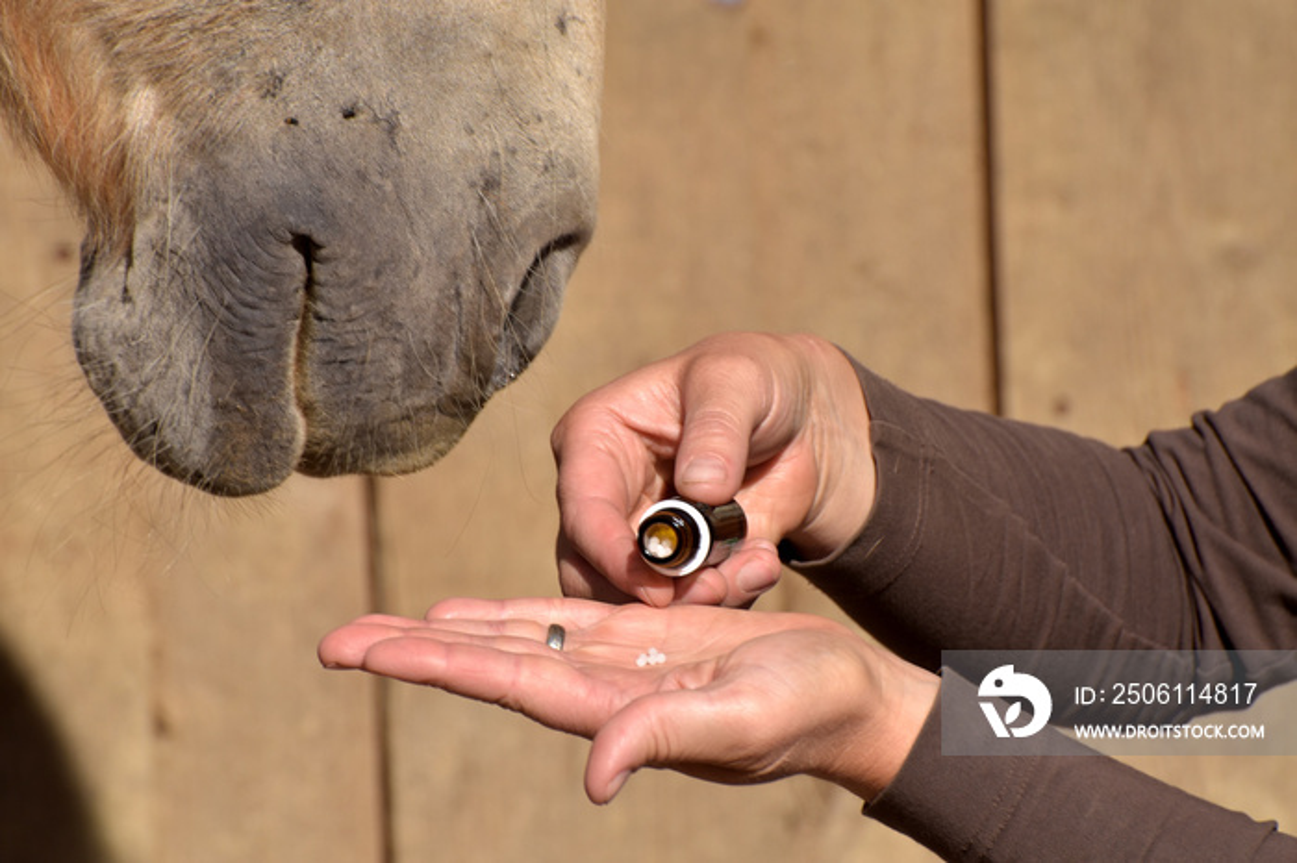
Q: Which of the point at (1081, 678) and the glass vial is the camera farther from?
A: point at (1081, 678)
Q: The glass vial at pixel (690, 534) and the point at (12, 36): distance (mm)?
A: 274
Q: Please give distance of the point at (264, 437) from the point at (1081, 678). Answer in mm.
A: 291
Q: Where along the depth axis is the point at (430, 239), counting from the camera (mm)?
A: 501
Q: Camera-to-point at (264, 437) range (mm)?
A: 520
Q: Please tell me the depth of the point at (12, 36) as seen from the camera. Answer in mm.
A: 578
